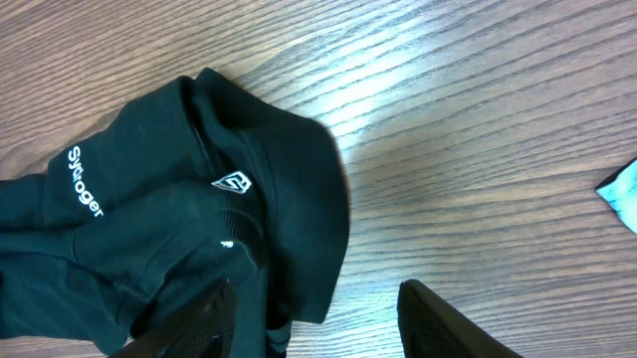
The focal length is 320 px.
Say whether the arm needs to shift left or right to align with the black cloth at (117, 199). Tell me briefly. Left!
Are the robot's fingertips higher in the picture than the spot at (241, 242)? No.
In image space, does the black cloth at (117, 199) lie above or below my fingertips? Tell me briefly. The black cloth at (117, 199) appears above the fingertips in the 2D image.
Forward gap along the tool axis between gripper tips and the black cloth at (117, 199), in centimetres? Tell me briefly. Roughly 13.7 cm.
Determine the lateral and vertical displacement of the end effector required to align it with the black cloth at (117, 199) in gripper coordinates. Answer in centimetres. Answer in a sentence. You'd move 14.8 cm left and 4.3 cm down.
